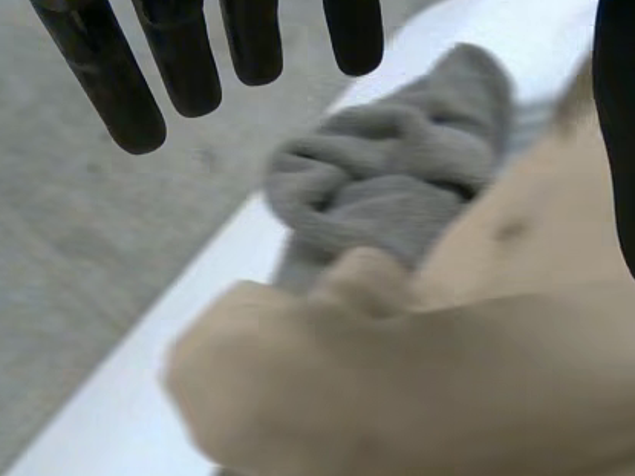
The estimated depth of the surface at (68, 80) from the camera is 650 millimetres.
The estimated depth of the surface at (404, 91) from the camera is 472 millimetres.
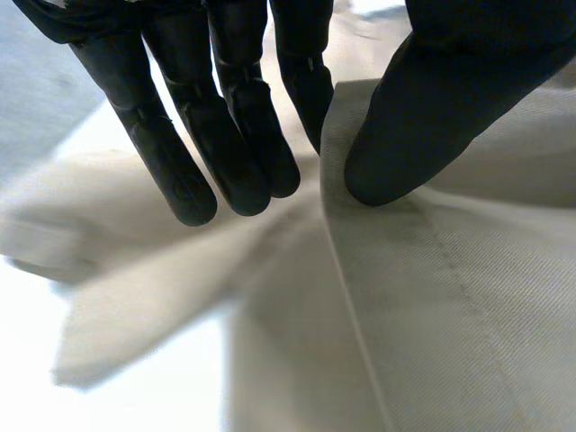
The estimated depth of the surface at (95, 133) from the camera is 625 millimetres.
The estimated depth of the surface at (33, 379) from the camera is 267 millimetres.
